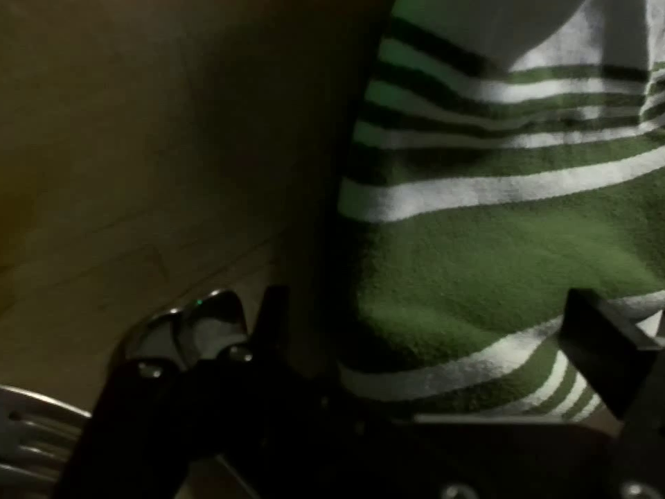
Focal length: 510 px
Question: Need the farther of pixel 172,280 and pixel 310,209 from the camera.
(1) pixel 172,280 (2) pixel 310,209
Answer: (2)

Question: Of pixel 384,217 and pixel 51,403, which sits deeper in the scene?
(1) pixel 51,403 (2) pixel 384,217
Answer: (2)

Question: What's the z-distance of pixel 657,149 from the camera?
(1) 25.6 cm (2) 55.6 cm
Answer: (1)

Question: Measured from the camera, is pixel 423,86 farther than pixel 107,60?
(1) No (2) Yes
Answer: (2)

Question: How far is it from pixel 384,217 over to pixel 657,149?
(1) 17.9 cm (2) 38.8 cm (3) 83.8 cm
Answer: (1)

